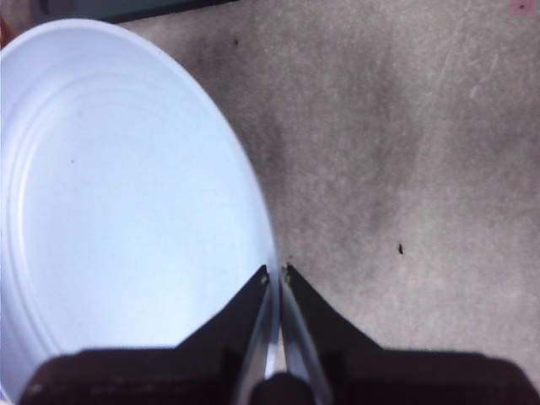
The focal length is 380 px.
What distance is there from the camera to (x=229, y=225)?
15.9 cm

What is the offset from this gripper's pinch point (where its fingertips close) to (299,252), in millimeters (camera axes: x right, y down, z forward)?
(13, 2, 112)

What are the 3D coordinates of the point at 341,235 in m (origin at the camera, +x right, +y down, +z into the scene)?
(0.038, 0.020, 0.225)

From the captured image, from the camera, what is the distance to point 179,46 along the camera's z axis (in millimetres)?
272

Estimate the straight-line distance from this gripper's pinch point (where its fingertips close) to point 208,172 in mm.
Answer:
63

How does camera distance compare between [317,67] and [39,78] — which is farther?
[317,67]

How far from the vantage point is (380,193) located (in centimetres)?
21.6

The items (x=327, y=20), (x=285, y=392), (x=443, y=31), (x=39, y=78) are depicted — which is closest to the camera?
(x=285, y=392)

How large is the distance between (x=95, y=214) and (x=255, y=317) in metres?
0.13

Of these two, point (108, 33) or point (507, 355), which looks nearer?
point (108, 33)

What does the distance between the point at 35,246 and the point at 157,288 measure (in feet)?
0.26

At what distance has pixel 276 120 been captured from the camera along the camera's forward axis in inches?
9.52

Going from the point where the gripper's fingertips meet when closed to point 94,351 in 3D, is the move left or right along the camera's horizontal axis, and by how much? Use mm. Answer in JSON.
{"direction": "left", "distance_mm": 29}

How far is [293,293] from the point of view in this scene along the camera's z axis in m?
0.11

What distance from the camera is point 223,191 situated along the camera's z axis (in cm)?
15.8

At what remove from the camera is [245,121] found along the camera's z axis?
0.25 meters

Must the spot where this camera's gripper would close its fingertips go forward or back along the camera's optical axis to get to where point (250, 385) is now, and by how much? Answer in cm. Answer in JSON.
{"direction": "back", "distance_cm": 3.6}

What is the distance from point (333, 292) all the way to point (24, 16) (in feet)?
1.19

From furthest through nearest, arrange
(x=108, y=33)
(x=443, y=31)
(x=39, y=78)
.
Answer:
(x=443, y=31) > (x=39, y=78) > (x=108, y=33)

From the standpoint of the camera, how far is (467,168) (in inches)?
7.81

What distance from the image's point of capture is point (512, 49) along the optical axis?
191 mm

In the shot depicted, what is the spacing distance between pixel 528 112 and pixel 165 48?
0.23 metres

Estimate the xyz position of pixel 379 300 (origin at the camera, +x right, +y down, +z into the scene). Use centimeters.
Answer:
(5.8, 5.6, 21.6)

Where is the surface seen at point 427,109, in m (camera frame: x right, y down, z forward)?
(0.081, -0.050, 0.206)

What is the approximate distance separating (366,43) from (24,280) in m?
0.23

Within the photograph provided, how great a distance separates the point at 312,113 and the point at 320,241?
78 mm

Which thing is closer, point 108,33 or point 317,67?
point 108,33
